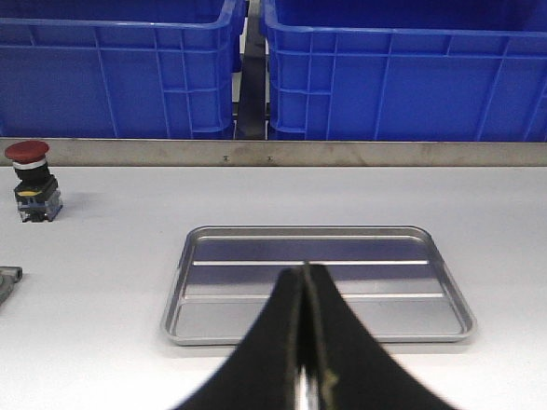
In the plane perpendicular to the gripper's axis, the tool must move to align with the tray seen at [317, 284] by 0.1 in to the right and 0.5 in up.
